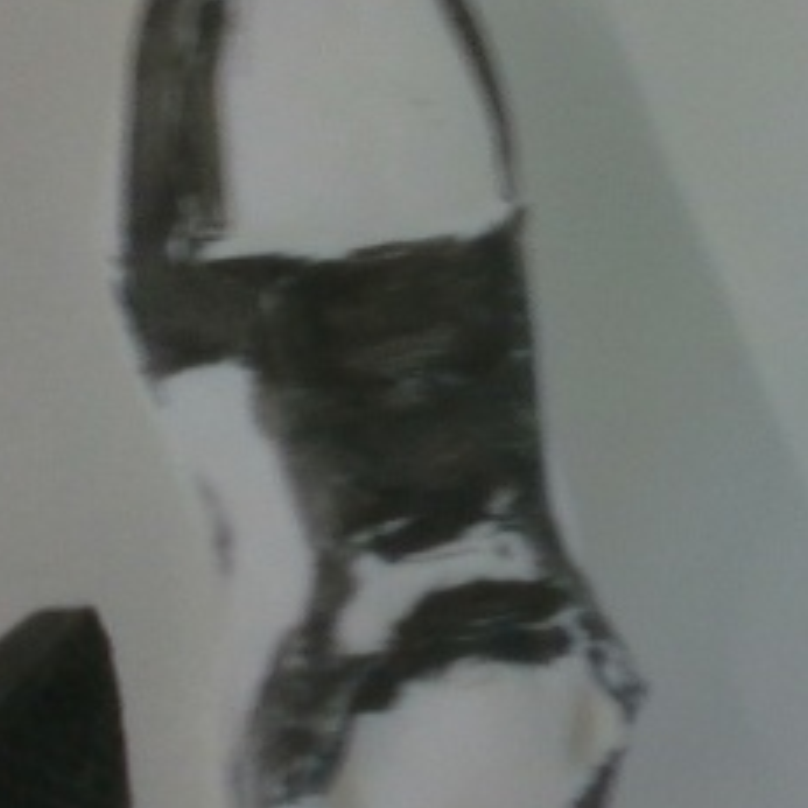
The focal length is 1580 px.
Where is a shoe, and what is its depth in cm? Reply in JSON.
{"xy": [369, 442], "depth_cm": 19.0}
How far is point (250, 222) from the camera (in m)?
0.193
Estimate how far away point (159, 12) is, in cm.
19.9
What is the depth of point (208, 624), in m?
0.237
